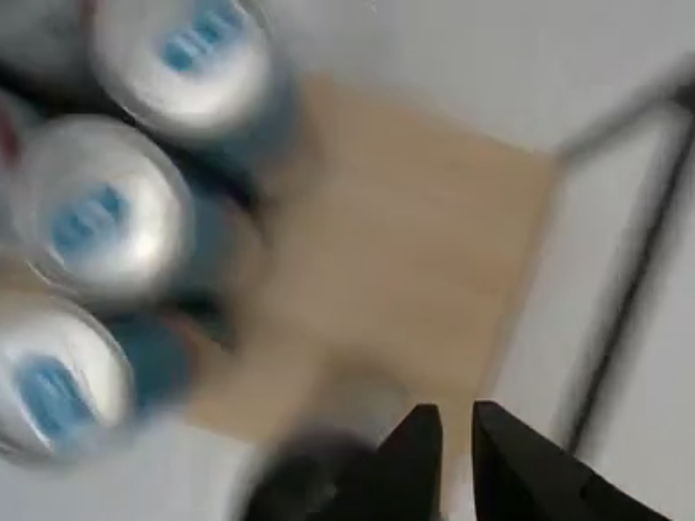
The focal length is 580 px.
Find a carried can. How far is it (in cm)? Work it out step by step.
Location: (77, 374)
Opposite edges: (82, 457), (95, 315)
Size in pixels = √((95 - 82)² + (457 - 315)²) = 143 px
True size ≈ 4.3 cm
Depth = focal length × true size / size in pixels = 580 × 4.3 / 143 = 17.4 cm
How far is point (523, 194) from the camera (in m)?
0.305
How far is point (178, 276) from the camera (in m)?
0.180
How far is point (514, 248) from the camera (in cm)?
30.5
